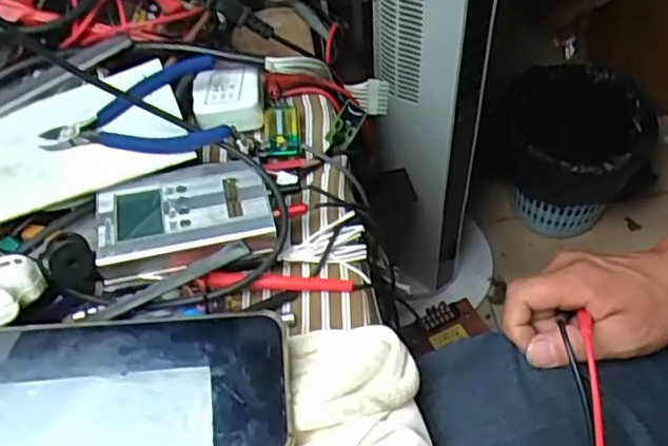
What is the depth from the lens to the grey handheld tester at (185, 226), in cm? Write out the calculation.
Edge pixels: (96, 243), (269, 192)
Actual size across the view ≈ 11.2 cm
Size in pixels = √((269 - 96)² + (243 - 192)²) = 180 px
Focal length ≈ 660 px
Distance from the camera = focal length · actual size / size in pixels = 660 · 11.2 / 180 = 41.1 cm
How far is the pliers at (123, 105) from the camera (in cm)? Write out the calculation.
Edge pixels: (40, 146), (213, 60)
Actual size across the view ≈ 12.8 cm
Size in pixels = √((213 - 40)² + (146 - 60)²) = 193 px
Distance from the camera = focal length · actual size / size in pixels = 660 · 12.8 / 193 = 43.8 cm
